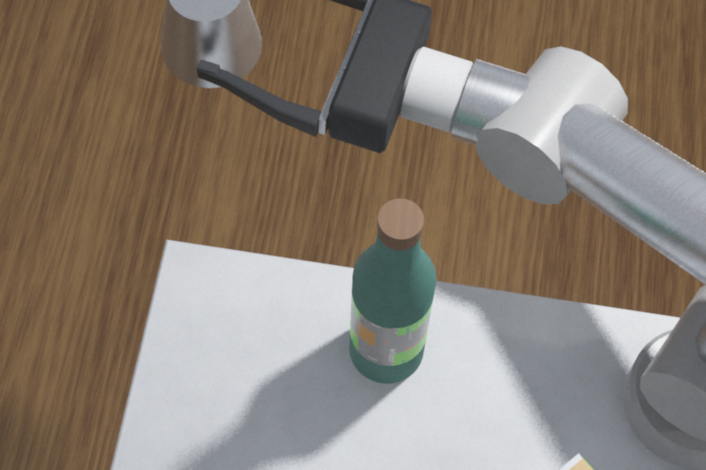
**In three-dimensional space, how far apart are the cup at pixel (209, 37) and the bottle at pixel (392, 297)? Answer in cm. Tell me briefly.**
~25.5 centimeters

**Between the bottle at pixel (392, 297) and the surface at (186, 109), what's closest to the camera? Tell me briefly.**
That would be the bottle at pixel (392, 297).

**How much distance separates the camera from the cup at pixel (209, 37)? Answer in cm. Tell me briefly.**
Around 107.1 centimeters.

**Can you see whether the surface at (460, 215) or the surface at (556, 112) is farther from the camera? Tell me briefly.**
The more distant is the surface at (460, 215).

**Find the distance between the surface at (616, 98) and the surface at (460, 215). Answer in cm. Tell me briefly.**
Roughly 112.3 centimeters in a straight line.

**how far away is the surface at (186, 109) from the surface at (507, 142)
Answer in cm. Tell me briefly.**
Just about 127.5 centimeters.

